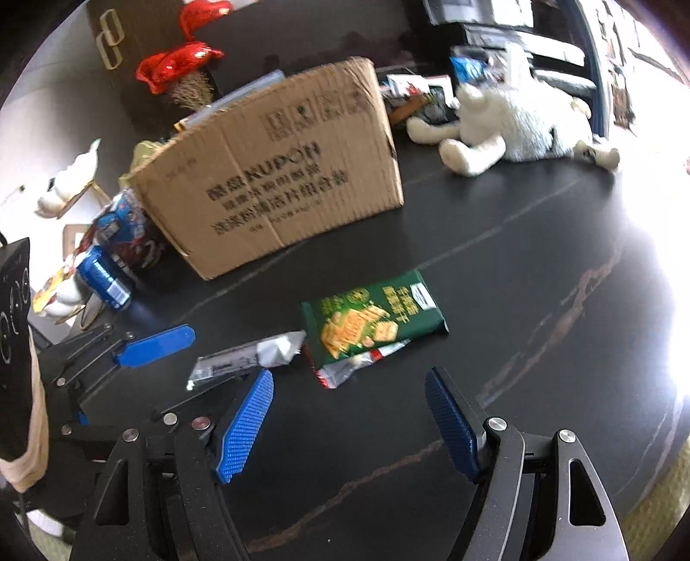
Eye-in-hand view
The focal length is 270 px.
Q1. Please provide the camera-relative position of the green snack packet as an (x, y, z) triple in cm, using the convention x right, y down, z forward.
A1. (0.7, 1.4, 16.3)

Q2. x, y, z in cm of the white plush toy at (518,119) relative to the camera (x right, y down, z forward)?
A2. (20.6, -21.5, 21.9)

